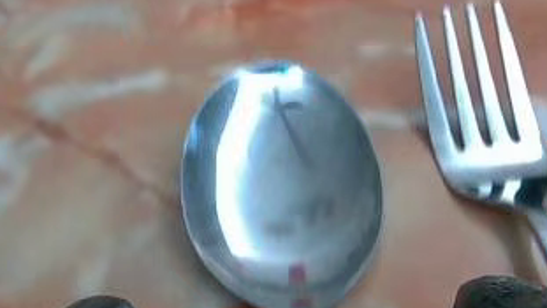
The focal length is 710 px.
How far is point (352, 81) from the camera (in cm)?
17.7
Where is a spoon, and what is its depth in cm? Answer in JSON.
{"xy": [280, 173], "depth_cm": 14.0}
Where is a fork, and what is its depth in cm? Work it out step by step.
Location: (503, 168)
Edges: (443, 177), (542, 145)
Apparent size = √((542 - 443)² + (177 - 145)²) = 104 px
Physical size ≈ 2.1 cm
Depth = focal length × physical size / apparent size = 710 × 2.1 / 104 = 14.3 cm
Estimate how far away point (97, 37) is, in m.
0.208
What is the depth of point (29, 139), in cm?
18.1
